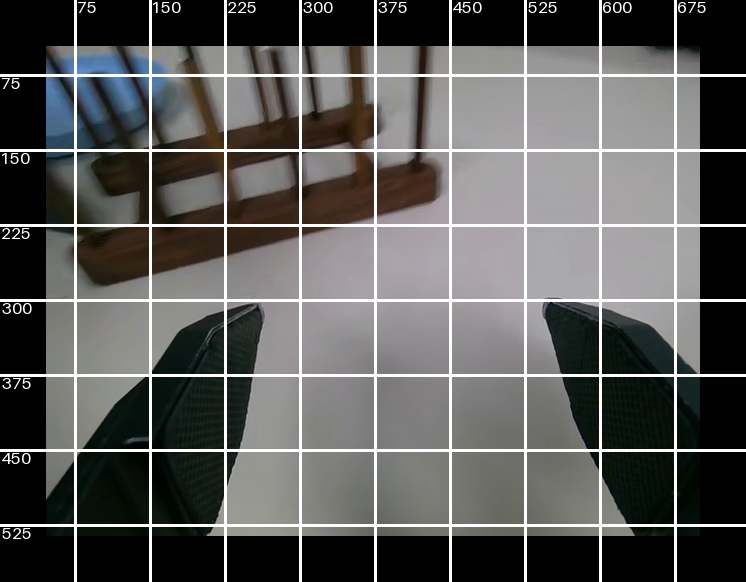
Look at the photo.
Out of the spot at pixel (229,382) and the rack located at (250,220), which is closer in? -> spot at pixel (229,382)
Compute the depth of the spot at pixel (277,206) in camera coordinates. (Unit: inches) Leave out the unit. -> 9.2
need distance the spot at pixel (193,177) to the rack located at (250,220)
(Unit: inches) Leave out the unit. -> 4.4
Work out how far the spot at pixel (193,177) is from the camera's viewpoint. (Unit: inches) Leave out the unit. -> 12.1
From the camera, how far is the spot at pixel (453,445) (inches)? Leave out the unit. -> 5.8
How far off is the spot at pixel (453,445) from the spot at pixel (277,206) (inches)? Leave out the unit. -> 6.3
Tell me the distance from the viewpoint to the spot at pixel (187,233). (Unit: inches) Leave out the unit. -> 8.8
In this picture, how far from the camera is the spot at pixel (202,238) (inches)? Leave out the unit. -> 9.0
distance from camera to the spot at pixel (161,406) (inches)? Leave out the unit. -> 2.3
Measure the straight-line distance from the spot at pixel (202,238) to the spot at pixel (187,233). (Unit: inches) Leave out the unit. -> 0.3
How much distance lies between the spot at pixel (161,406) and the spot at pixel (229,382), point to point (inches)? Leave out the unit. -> 0.8
